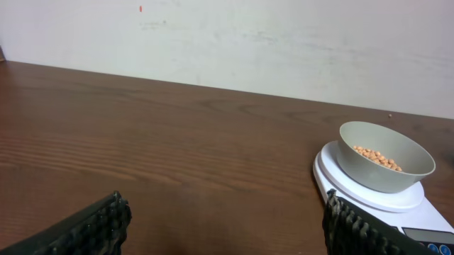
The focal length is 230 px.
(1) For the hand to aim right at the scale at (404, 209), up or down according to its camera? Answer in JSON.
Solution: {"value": "down"}
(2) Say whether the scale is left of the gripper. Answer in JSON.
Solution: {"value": false}
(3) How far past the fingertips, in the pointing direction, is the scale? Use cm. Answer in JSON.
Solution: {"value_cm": 14.6}
